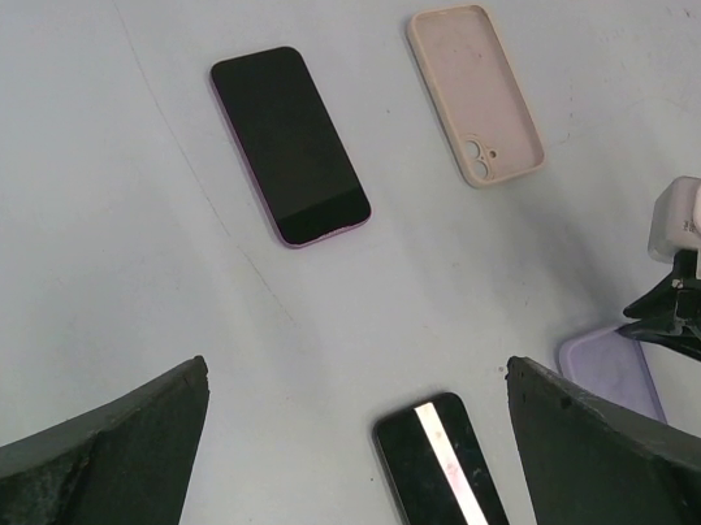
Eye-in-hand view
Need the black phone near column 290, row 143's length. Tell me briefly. Maybe 143 mm.
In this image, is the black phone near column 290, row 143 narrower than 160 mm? Yes.
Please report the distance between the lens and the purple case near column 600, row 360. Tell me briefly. 407 mm, roughly.
